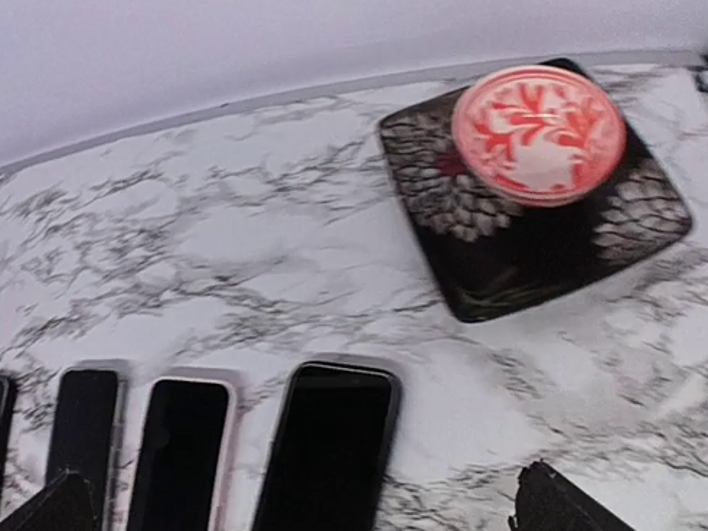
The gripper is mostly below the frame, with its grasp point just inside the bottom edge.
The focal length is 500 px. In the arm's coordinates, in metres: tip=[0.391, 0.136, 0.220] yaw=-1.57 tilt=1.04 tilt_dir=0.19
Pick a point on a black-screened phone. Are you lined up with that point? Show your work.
Black-screened phone: at (87, 398)
Spot straight below the gripper: (414, 516)
Gap right in the picture ~ -0.253 m
Gap up in the picture ~ 0.092 m
Picture right, in the arm's axes = (cos(yaw), sin(yaw)) = (cos(-1.57), sin(-1.57)) = (0.001, -1.000)
Picture up, in the arm's axes = (-sin(yaw), cos(yaw)) = (1.000, 0.001)
Move = gap right * picture right + gap up * picture up = -0.253 * (0.001, -1.000) + 0.092 * (1.000, 0.001) = (0.092, 0.253) m
New position = tip + move = (0.391, 0.136) + (0.092, 0.253) = (0.483, 0.389) m
Distance to move = sqrt(0.092**2 + 0.253**2) = 0.269 m
Lined up (within 0.02 m)? 0.269 >= 0.02, so no
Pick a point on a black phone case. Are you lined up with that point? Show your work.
Black phone case: at (330, 365)
Spot straight below the gripper: (414, 516)
Gap right in the picture ~ -0.045 m
Gap up in the picture ~ 0.101 m
Picture right, in the arm's axes = (cos(yaw), sin(yaw)) = (cos(-1.57), sin(-1.57)) = (0.001, -1.000)
Picture up, in the arm's axes = (-sin(yaw), cos(yaw)) = (1.000, 0.001)
Move = gap right * picture right + gap up * picture up = -0.045 * (0.001, -1.000) + 0.101 * (1.000, 0.001) = (0.101, 0.045) m
New position = tip + move = (0.391, 0.136) + (0.101, 0.045) = (0.492, 0.181) m
Distance to move = sqrt(0.101**2 + 0.045**2) = 0.111 m
Lined up (within 0.02 m)? 0.111 >= 0.02, so no
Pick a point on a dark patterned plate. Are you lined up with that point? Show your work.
Dark patterned plate: at (503, 257)
Spot straight below the gripper: (414, 516)
Gap right in the picture ~ 0.080 m
Gap up in the picture ~ 0.159 m
Picture right, in the arm's axes = (cos(yaw), sin(yaw)) = (cos(-1.57), sin(-1.57)) = (0.001, -1.000)
Picture up, in the arm's axes = (-sin(yaw), cos(yaw)) = (1.000, 0.001)
Move = gap right * picture right + gap up * picture up = 0.080 * (0.001, -1.000) + 0.159 * (1.000, 0.001) = (0.159, -0.080) m
New position = tip + move = (0.391, 0.136) + (0.159, -0.080) = (0.550, 0.056) m
Distance to move = sqrt(0.159**2 + (-0.080)**2) = 0.178 m
Lined up (within 0.02 m)? 0.178 >= 0.02, so no
